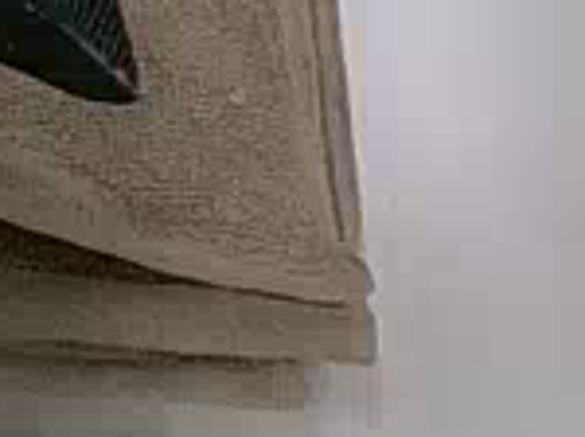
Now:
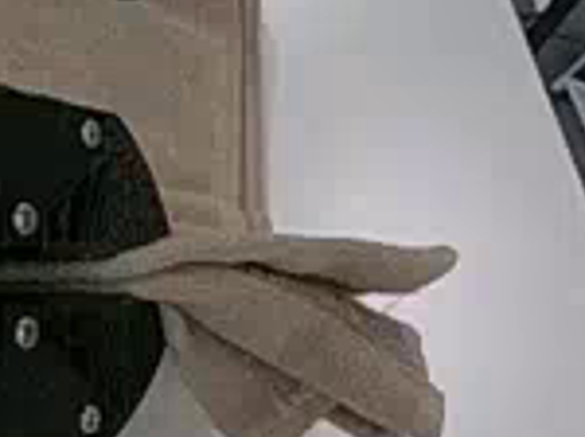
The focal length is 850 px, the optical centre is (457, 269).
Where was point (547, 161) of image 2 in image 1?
out of view
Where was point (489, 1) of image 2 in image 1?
out of view
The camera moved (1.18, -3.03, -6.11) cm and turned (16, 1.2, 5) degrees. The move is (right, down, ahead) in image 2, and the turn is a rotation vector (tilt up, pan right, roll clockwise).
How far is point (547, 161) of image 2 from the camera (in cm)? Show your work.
In image 1: out of view, so can't triangulate
Estimated depth ≈ 56.7 cm
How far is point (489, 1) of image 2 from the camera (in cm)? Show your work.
In image 1: out of view, so can't triangulate
Estimated depth ≈ 65.6 cm
